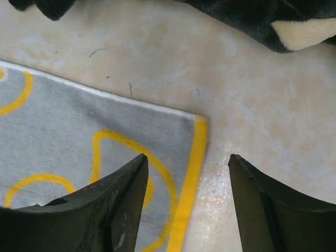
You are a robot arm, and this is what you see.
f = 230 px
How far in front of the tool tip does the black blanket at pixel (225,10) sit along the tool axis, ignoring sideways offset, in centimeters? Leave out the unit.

10.2

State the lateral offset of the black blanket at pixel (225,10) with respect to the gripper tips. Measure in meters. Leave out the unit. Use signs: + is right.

0.027

